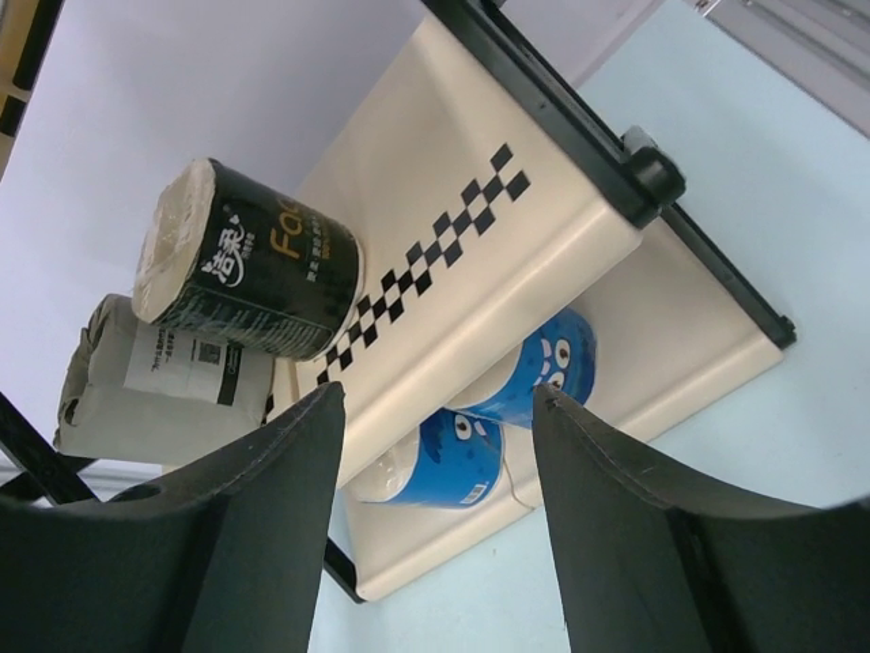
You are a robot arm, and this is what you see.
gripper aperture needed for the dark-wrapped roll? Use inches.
3.6in
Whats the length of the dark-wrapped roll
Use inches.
5.0in
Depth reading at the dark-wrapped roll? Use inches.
11.0in
